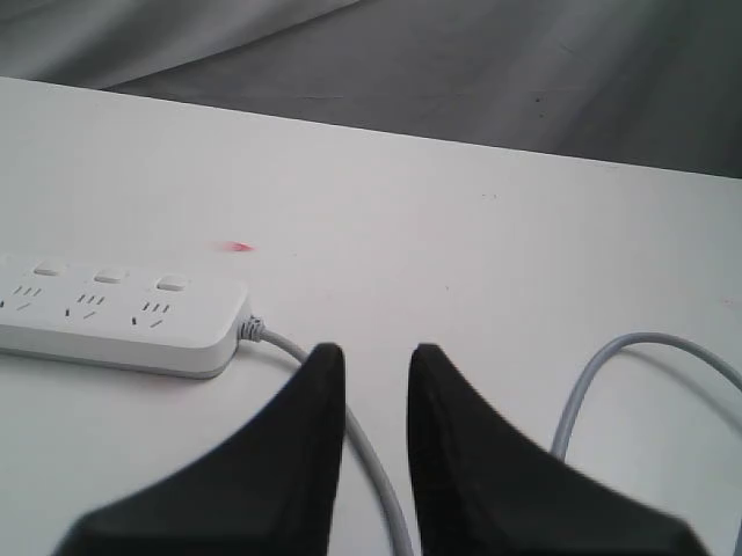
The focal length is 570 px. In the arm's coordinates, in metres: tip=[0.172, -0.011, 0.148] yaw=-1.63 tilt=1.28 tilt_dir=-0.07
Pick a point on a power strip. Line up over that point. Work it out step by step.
Power strip: pixel (151, 321)
Where the gripper would land: below the picture
Gap right in the picture ~ -0.127 m
Gap up in the picture ~ 0.180 m
Picture right, in the arm's axes = (cos(yaw), sin(yaw)) = (cos(-1.63), sin(-1.63)) = (-0.059, -0.998)
Picture up, in the arm's axes = (-sin(yaw), cos(yaw)) = (0.998, -0.059)
Move = gap right * picture right + gap up * picture up = -0.127 * (-0.059, -0.998) + 0.180 * (0.998, -0.059) = (0.187, 0.116) m
Goal = tip + move = (0.172, -0.011) + (0.187, 0.116) = (0.359, 0.105) m
Length of the move = sqrt(0.187**2 + 0.116**2) = 0.220 m
Lined up already (within 0.02 m)? 0.220 >= 0.02, so no
